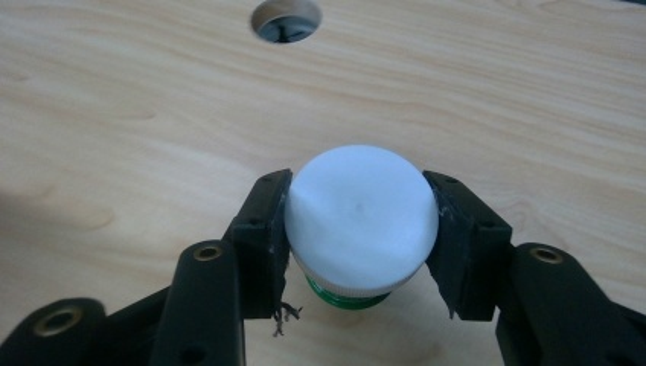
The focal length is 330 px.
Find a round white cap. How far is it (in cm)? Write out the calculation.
Position in the image: (360, 205)
Edge pixels: (361, 145), (361, 296)
Apparent size = 296 − 145 = 151 px
Real size ≈ 4.3 cm
Distance from the camera = focal length × real size ÷ apparent size = 330 × 4.3 ÷ 151 = 9.4 cm
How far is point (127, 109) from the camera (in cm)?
19.9
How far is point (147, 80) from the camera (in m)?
0.208
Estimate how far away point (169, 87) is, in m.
0.205
